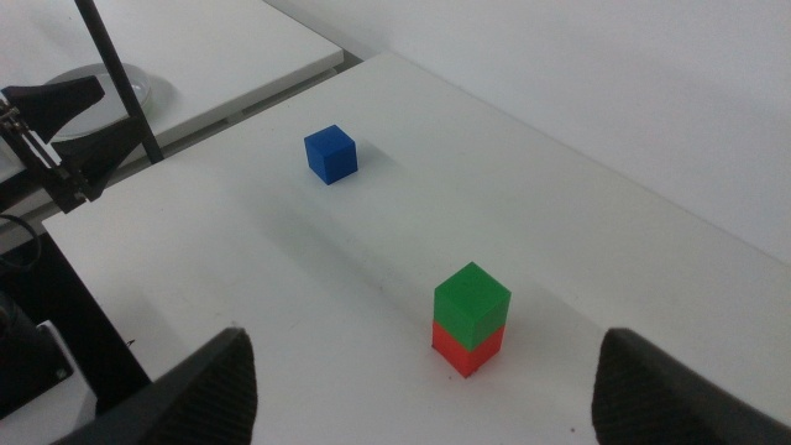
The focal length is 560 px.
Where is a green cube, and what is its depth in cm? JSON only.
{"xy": [471, 297], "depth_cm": 49.6}
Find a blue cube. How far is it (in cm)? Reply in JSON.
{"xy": [330, 148], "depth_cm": 71.6}
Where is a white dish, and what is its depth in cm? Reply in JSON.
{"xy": [105, 113], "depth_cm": 82.6}
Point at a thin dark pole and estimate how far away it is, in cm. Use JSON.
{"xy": [111, 62], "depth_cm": 61.2}
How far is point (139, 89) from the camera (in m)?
0.872
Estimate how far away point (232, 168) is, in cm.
77.3
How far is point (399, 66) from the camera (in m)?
0.925
